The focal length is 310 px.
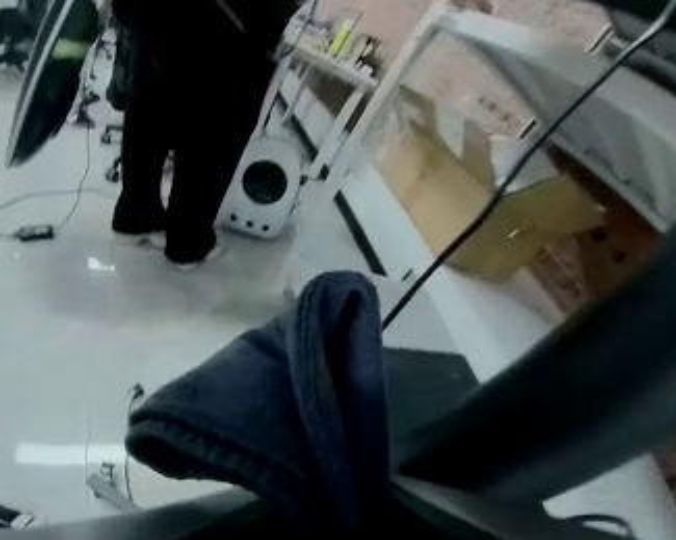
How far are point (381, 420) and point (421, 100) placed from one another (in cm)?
68.9

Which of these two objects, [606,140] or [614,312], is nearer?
[614,312]

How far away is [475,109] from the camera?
4.564 ft

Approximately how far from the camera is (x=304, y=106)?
311.9cm

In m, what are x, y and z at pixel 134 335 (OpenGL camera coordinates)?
(-0.617, -0.179, -0.836)

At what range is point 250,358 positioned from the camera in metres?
0.097

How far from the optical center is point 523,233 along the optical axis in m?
0.559

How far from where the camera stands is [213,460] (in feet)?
0.222

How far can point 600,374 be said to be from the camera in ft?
0.250

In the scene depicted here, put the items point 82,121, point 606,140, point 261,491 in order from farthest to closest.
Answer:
point 82,121 → point 606,140 → point 261,491

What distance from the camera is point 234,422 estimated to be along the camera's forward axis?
0.242 feet

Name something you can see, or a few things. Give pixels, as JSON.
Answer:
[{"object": "cloth", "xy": [302, 393]}]

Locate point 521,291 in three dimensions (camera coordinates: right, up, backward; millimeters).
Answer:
(492, -46, -777)

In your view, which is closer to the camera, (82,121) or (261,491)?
(261,491)

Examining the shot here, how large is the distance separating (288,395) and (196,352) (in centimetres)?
93.0

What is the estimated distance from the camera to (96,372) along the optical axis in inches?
27.46

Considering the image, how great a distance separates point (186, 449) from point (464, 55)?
6.461 feet
